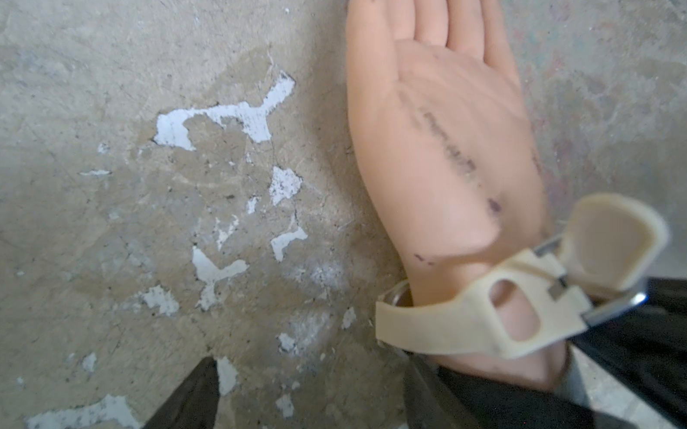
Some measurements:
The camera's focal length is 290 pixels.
From the camera's point of view, is point <639, 301> more than 0.04 m away?
Answer: yep
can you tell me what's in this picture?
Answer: a fake-looking hand lies palm up on a worn grey surface, with a cream band-like object at its wrist and dark gripper tips at the bottom edge.
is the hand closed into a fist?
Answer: no, the hand is open with its palm showing.
Does point <594, 62> or point <354, 294> sit farther from the camera? Reply in plain English.
Answer: As for point <594, 62> and point <354, 294>, the farther away is point <594, 62>.
For the point at <465, 323> and point <127, 26>, whose distance to the camera is larger? Reply in plain English.
Answer: Of the two, the point at <465, 323> and point <127, 26>, the farther is point <127, 26>.
What's the straight distance from point <391, 100> over to the point at <465, 323>? Reply in plain English.
Answer: From point <391, 100> to the point at <465, 323> it is 0.068 m.
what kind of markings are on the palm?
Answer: dark smudges and scuffs
